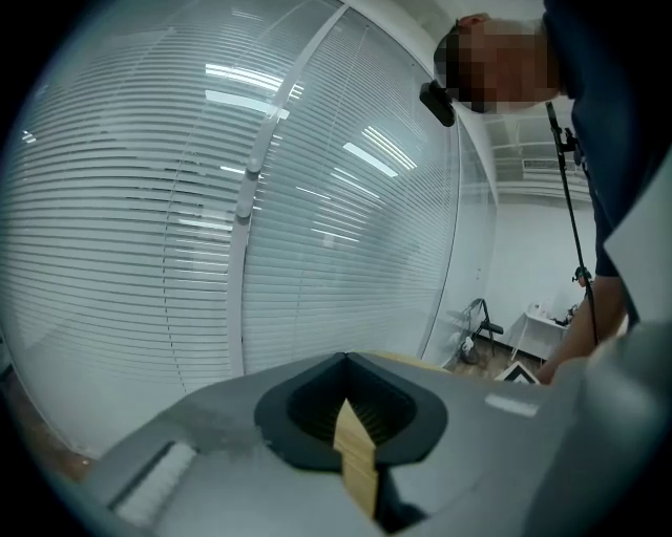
Input: Tell me how much more distant the surface at x=250, y=316 is than the surface at x=204, y=287. Spell it out.
Output: Seven centimetres.
Input: How far is it from the surface at x=462, y=276 over to the surface at x=250, y=316? Spell it out.
Output: One hundred fifty-one centimetres.
Input: Which has the larger distance to the camera, the surface at x=437, y=192 or the surface at x=387, y=213?
Output: The surface at x=437, y=192.
Input: how far away is the surface at x=268, y=138 from the camera in this shot
Spell it out.
Output: Twenty-nine centimetres.
Input: Which of the surface at x=462, y=276 and the surface at x=386, y=190 is at the front, depth-wise?
Output: The surface at x=386, y=190.
Input: How far from the surface at x=204, y=287 is the surface at x=268, y=138? Spell it out.
Output: Thirty-eight centimetres.
